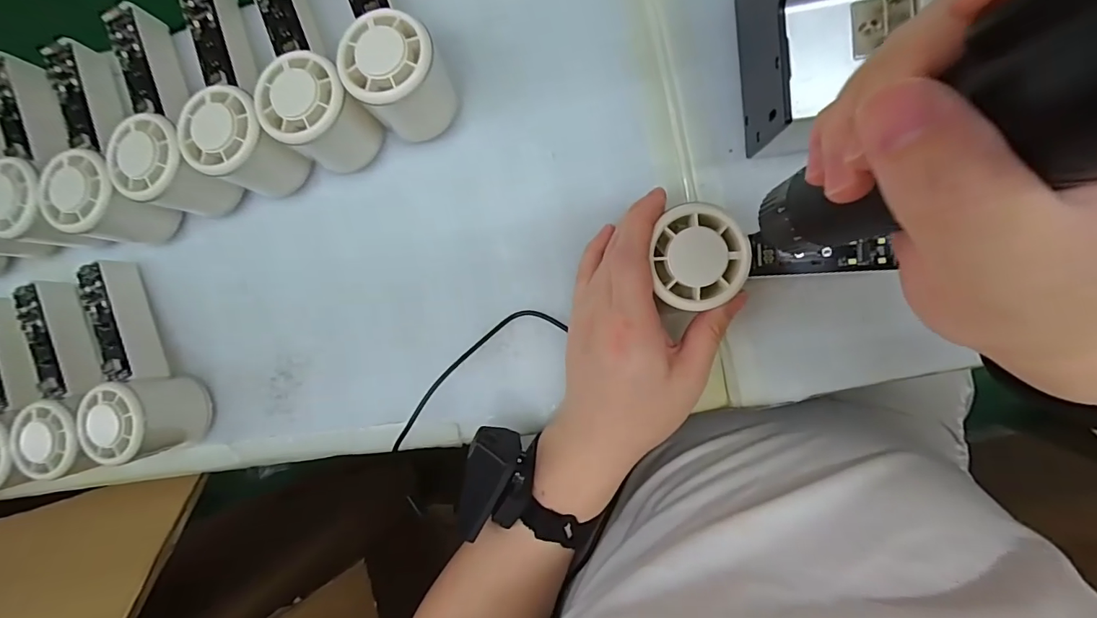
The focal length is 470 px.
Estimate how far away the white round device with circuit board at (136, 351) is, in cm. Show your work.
Opposite edges: (124, 261), (124, 464)
Real span ≈ 14.6 cm
Span in pixels = 464 - 261 = 203 px
Distance from the camera = focal length * real span / span in pixels = 470 * 14.6 / 203 = 33.8 cm
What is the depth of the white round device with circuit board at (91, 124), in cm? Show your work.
Opposite edges: (57, 39), (156, 244)
Real span ≈ 16.3 cm
Span in pixels = sqrt((156 - 57)^2 + (244 - 39)^2) = 228 px
Distance from the camera = focal length * real span / span in pixels = 470 * 16.3 / 228 = 33.6 cm
